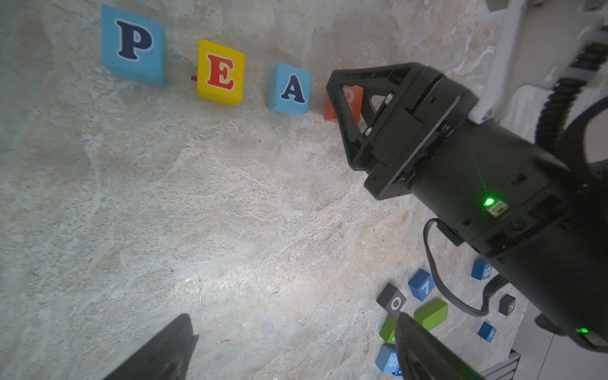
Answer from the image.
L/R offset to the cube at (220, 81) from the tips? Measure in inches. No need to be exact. left by 2 in
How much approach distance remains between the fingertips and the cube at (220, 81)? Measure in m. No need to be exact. 0.10 m
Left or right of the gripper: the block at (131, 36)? left
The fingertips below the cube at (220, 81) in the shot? yes
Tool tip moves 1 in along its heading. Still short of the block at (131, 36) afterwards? yes
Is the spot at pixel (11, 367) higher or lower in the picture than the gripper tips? lower
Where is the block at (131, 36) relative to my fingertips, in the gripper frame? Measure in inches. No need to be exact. left by 4 in, up by 4 in, forward by 3 in
